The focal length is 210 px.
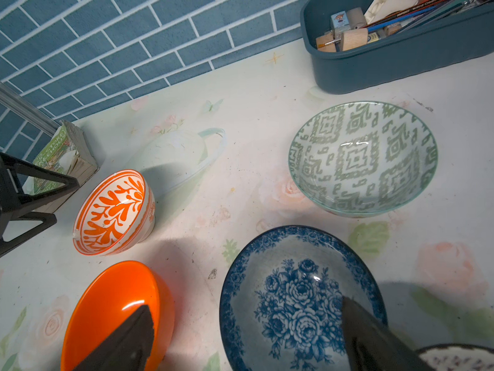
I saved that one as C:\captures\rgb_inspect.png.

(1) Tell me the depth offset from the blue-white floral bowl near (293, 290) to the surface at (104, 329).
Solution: -126 mm
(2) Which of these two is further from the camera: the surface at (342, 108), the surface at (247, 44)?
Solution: The surface at (247, 44)
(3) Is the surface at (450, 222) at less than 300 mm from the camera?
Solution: Yep
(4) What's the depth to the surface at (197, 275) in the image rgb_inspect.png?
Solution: 247 mm
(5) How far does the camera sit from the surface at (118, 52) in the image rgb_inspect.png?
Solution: 487 mm
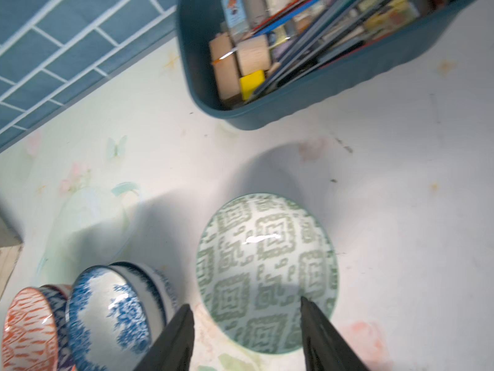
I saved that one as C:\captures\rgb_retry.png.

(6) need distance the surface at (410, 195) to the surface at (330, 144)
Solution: 83 mm
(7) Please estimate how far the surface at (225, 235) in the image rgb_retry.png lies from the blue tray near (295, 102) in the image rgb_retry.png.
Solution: 142 mm
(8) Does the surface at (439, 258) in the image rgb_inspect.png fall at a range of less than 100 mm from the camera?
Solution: Nope
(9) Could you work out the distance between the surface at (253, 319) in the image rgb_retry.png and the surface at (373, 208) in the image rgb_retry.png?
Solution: 149 mm
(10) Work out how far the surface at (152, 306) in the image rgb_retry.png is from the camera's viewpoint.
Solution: 184 mm
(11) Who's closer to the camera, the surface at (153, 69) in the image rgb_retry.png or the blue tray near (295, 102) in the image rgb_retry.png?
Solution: The blue tray near (295, 102) in the image rgb_retry.png
